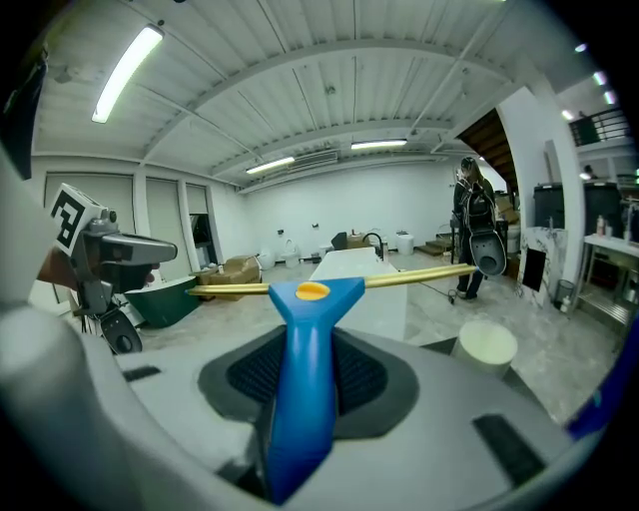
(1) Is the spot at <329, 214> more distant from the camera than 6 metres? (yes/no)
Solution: No.
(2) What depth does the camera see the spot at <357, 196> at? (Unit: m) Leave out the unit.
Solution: 3.89
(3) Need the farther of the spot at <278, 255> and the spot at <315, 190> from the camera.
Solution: spot at <278, 255>
